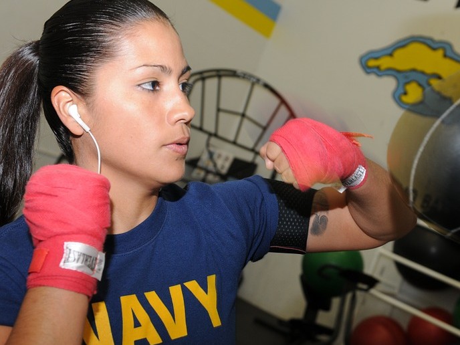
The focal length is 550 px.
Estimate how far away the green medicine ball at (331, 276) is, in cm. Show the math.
Endpoints: (301, 269), (363, 269)
Physical size: about 33.3 cm
Size in the image = 363 - 301 = 62 px
Distance from the camera = focal length * physical size / size in the image = 550 * 33.3 / 62 = 295.4 cm
